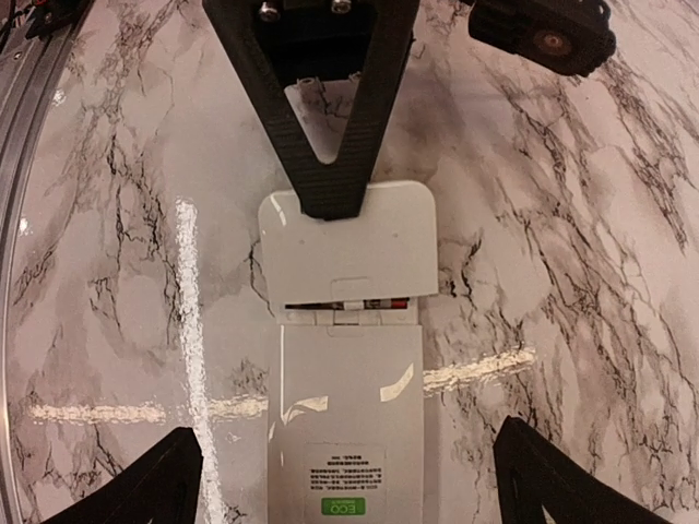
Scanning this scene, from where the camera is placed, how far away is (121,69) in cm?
20.7

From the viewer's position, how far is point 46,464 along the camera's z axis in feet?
0.42

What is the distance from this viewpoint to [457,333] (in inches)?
5.72

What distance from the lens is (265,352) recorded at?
0.476 ft

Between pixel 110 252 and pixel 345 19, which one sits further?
pixel 110 252

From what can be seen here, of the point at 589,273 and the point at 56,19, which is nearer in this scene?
the point at 589,273

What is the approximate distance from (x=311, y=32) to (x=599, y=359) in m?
0.17

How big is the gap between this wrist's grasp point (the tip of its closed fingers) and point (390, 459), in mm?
30

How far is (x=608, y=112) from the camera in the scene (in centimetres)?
18.3

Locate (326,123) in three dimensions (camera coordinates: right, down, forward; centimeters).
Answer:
(-0.7, -6.8, 18.1)

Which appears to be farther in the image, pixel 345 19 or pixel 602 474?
pixel 602 474

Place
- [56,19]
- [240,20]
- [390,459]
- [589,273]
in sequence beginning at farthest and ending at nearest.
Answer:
[56,19] > [589,273] > [390,459] > [240,20]

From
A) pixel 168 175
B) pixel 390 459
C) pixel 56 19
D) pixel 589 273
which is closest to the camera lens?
pixel 390 459

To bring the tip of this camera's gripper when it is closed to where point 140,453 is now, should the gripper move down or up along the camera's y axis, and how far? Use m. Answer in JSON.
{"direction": "down", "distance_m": 0.032}

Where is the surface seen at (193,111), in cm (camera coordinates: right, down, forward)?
(-8.2, -8.2, 18.7)

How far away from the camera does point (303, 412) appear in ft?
0.40

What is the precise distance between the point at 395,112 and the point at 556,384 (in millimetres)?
150

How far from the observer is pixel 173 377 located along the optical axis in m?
0.14

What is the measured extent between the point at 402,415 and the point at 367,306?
0.134ft

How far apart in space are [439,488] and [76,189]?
0.23 metres

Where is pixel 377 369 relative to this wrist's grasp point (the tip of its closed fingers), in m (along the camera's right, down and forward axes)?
(0.010, -0.013, 0.032)

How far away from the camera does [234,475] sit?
0.13 metres

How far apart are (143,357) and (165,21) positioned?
239 mm

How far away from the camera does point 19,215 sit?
172mm

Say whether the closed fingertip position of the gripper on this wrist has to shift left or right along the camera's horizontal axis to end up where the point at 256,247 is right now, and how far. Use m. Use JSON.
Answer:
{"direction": "left", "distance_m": 0.039}

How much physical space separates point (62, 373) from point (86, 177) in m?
0.11

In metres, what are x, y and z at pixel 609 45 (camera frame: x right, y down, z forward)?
(0.096, -0.077, 0.095)
